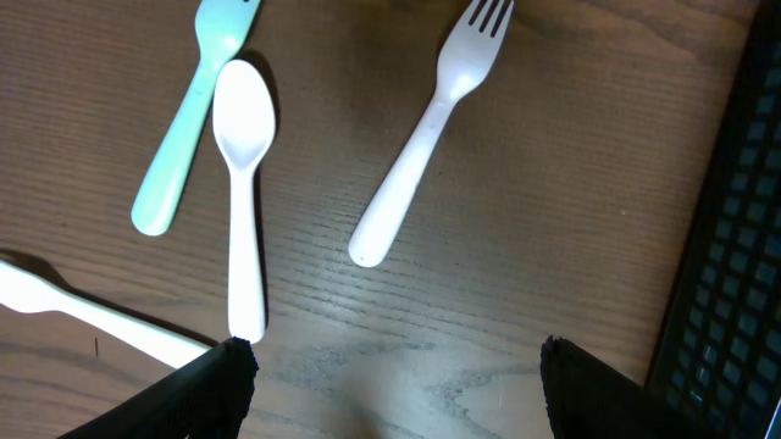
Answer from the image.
(1) If the fork located at (470, 49) is nudged a bit to the left in the camera view, does the horizontal gap between it and the teal handle located at (159, 195) shrink?
Solution: Yes.
(2) To avoid crossing, the arm entering from the image's right edge should take which object, the fork located at (470, 49) or the white serving spoon located at (245, 122)?
Solution: The fork.
(3) Panning which way, right or left, would be a mistake if you want the white serving spoon located at (245, 122) centred in the shot?
Solution: Right.
(4) If a scanner read this picture from top to bottom, which of the teal handle located at (159, 195) or the white serving spoon located at (245, 122) would get scanned last?
Solution: The teal handle.
